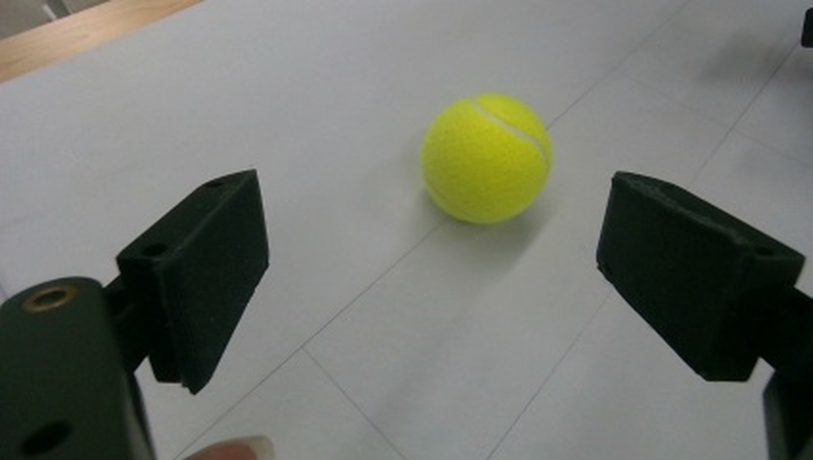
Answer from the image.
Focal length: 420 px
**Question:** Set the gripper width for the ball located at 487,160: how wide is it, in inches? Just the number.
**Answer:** 2.5

